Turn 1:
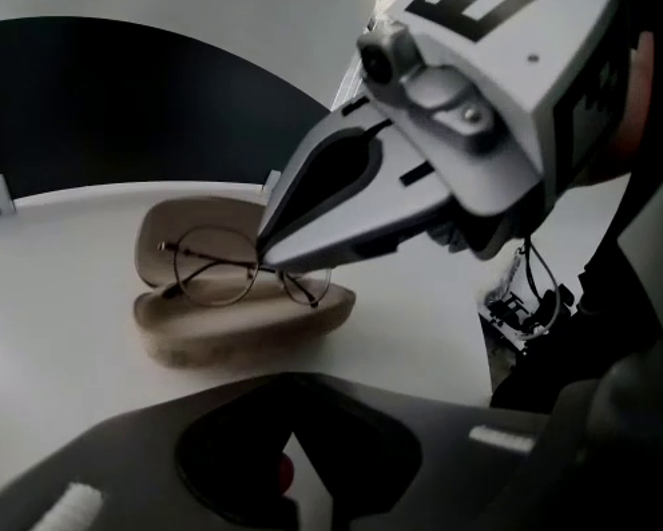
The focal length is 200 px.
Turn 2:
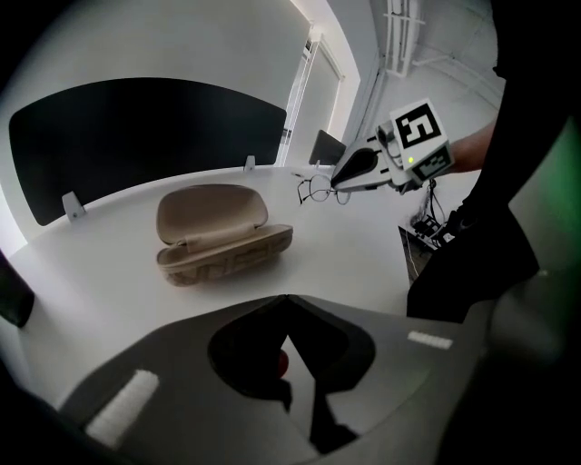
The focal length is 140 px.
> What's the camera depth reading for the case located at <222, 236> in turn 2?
0.184 m
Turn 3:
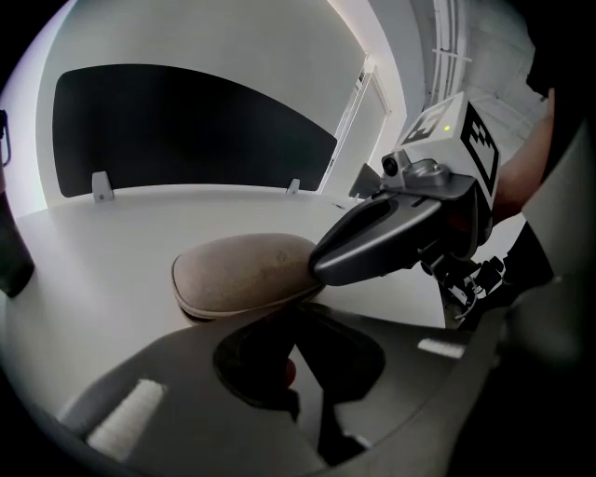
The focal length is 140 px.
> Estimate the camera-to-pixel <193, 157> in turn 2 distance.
0.330 m
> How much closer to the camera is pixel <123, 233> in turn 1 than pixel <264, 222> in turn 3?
0.136 m
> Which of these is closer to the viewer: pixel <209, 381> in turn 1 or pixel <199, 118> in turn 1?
pixel <209, 381> in turn 1
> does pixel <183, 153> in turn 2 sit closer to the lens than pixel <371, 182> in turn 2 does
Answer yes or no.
no
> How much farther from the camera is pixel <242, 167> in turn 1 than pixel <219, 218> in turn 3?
0.167 m
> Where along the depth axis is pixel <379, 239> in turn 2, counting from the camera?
0.346 m
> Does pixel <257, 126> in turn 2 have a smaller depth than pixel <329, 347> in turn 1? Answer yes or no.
no
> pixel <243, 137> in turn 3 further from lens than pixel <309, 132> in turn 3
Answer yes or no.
no
